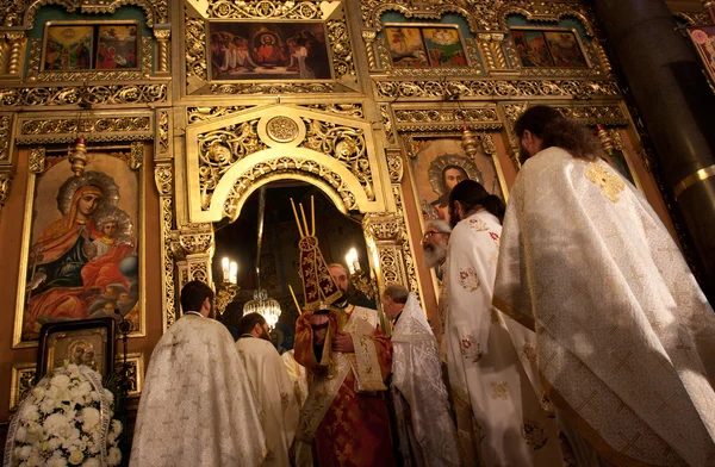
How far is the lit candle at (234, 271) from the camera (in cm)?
596.9
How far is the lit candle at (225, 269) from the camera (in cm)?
590.4
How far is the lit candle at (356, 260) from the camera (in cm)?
588.3
